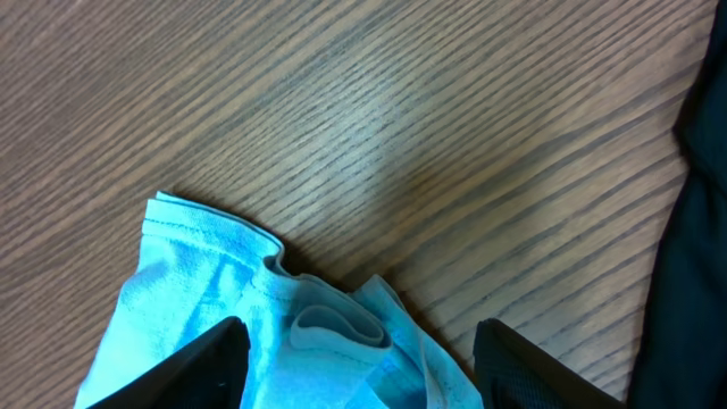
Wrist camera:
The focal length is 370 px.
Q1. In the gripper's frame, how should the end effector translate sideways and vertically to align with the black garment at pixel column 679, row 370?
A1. 131 millimetres to the right / 54 millimetres down.

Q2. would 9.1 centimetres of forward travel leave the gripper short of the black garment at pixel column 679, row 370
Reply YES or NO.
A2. NO.

